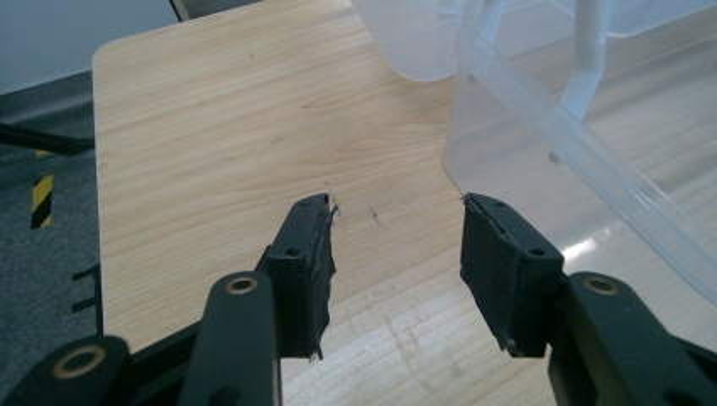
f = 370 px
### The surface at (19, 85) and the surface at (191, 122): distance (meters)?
1.308

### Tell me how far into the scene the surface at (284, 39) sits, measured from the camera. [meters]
0.352

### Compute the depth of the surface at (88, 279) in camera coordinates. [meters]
0.874

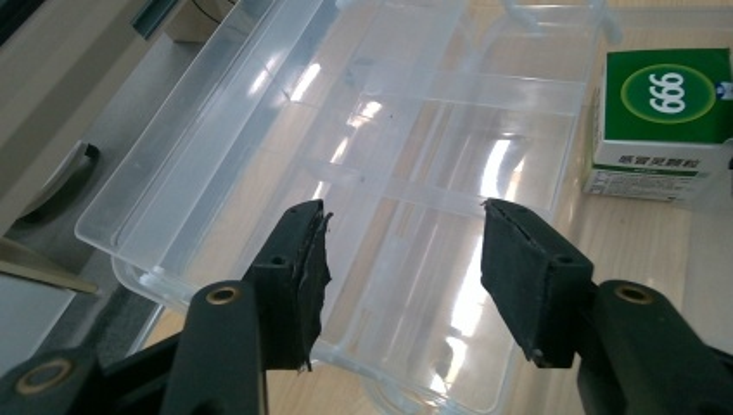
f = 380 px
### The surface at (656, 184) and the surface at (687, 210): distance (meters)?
0.040

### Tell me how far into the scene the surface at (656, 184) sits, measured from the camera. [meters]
0.280

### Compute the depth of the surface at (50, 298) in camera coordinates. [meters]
1.128

